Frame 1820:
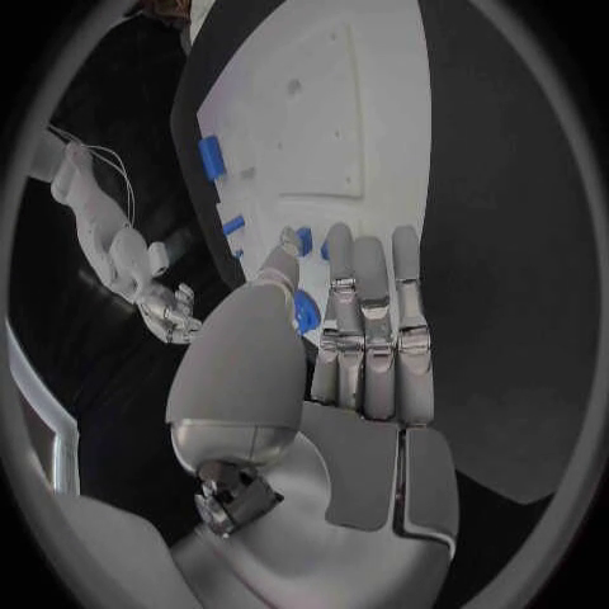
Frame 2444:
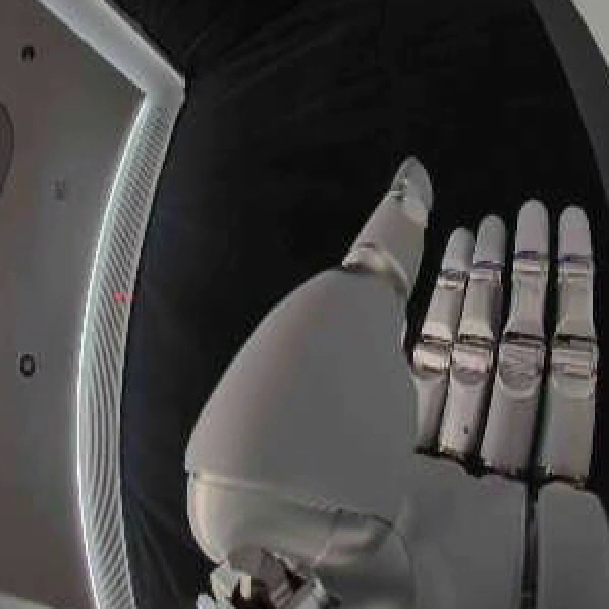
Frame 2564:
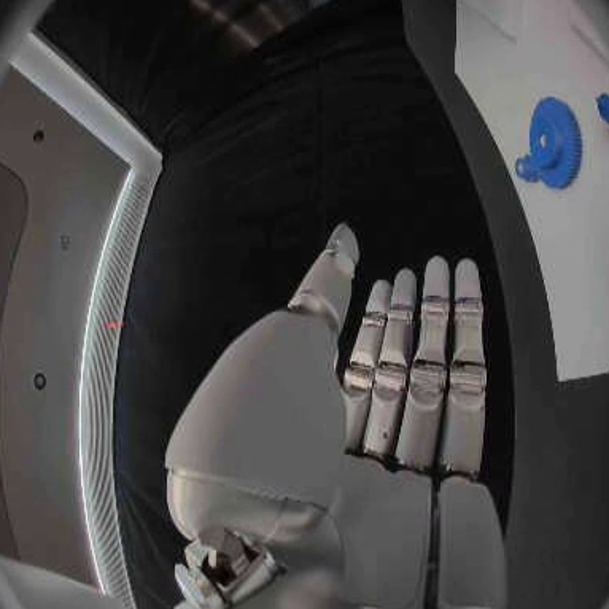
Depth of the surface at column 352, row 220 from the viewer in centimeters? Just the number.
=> 64.5
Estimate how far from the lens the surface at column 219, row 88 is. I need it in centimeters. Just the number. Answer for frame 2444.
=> 125.8
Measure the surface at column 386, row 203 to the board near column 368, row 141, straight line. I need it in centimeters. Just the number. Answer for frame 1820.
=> 4.0
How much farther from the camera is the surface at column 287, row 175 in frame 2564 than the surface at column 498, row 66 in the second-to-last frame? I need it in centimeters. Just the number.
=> 31.1
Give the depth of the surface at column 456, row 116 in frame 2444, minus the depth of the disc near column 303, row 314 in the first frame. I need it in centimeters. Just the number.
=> 28.0
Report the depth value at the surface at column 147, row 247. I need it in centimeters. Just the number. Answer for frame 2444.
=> 137.3
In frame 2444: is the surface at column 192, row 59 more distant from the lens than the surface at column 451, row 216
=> Yes.
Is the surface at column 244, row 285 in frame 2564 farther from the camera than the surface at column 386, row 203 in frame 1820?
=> Yes.
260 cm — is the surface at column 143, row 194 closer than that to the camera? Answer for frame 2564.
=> Yes.
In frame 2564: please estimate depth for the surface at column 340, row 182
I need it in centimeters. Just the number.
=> 69.2
